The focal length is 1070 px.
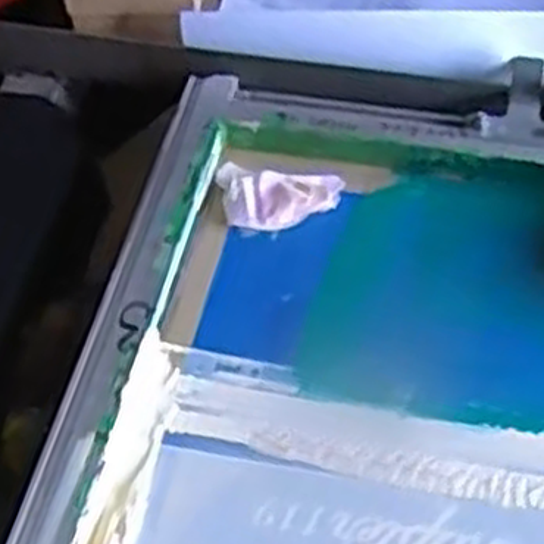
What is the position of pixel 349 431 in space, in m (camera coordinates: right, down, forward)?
(0.051, 0.104, 0.691)

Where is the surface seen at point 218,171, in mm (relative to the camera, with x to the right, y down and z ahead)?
(-42, -77, 839)

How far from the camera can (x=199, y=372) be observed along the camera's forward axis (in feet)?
2.376

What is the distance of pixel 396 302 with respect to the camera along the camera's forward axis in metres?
0.753

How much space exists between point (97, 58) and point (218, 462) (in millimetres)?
449

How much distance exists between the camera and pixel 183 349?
73.8cm

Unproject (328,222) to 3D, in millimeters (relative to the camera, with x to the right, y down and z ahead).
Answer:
(43, -36, 812)

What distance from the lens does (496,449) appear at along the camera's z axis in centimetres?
68.0

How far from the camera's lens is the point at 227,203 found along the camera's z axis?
0.823 m

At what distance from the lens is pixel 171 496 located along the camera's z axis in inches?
25.89

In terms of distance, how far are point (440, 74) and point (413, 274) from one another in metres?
0.208

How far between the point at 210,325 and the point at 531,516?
0.256 metres

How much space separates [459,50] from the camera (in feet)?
2.928

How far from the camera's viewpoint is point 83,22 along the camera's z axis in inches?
37.32

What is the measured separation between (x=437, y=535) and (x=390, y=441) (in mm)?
72

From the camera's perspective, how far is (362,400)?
27.84 inches

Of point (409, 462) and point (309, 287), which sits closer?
point (409, 462)

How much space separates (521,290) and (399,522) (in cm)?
20.4

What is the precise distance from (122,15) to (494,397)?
485 mm
